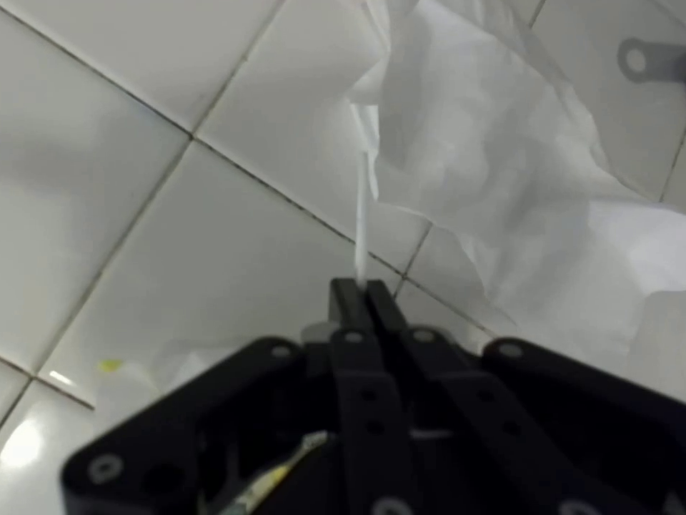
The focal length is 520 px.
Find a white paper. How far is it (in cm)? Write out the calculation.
Position in the image: (481, 141)
Opposite edges: (376, 30), (641, 320)
Size in pixels = √((641 − 376)² + (320 − 30)²) = 393 px
Actual size ≈ 19.7 cm
Depth = focal length × actual size / size in pixels = 520 × 19.7 / 393 = 26.1 cm
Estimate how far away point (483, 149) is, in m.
0.238
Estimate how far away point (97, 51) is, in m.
0.209
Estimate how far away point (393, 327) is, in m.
0.137
